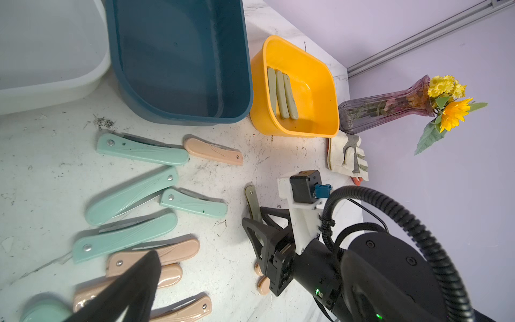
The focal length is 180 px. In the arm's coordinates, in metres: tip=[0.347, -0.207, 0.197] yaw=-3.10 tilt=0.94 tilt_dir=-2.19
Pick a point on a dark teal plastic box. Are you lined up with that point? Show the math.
Dark teal plastic box: at (179, 48)
Going straight down, the gripper lands at: (165, 227)
Offset right in the picture ≈ -0.005 m, ignoring height (the point only appears right of the landing spot because of the viewpoint)
Offset up in the picture ≈ 0.234 m
Picture right, in the arm's axes = (cos(yaw), sin(yaw)) = (cos(-3.10), sin(-3.10)) = (-0.999, -0.042)
Picture up, in the arm's axes = (-sin(yaw), cos(yaw)) = (0.042, -0.999)
Move = offset right × picture right + offset up × picture up = -0.005 × (-0.999, -0.042) + 0.234 × (0.042, -0.999) = (0.015, -0.234) m
Goal = tip + move = (0.347, -0.207) + (0.015, -0.234) = (0.362, -0.441) m
Length of the move = √(0.015² + (-0.234)²) = 0.234 m
Lined up (within 0.02 m)? 0.234 ≥ 0.02, so no
